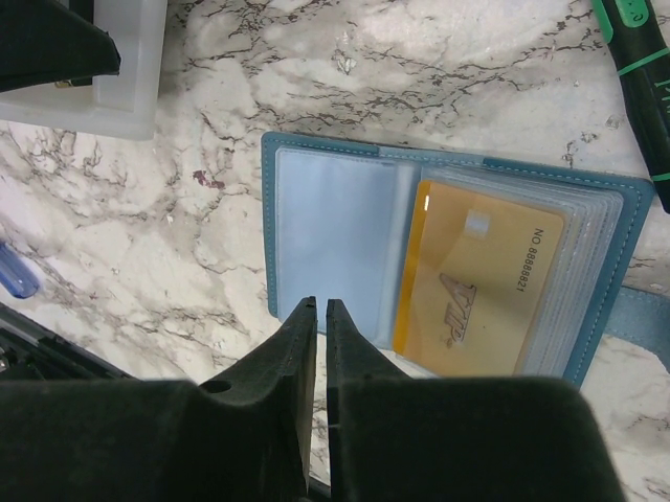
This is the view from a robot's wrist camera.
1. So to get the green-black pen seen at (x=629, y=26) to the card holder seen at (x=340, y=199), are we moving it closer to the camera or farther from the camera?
farther
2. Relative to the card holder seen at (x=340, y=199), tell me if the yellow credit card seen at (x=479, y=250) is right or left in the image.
right
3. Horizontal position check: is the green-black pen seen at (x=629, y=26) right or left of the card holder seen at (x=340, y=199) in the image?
right
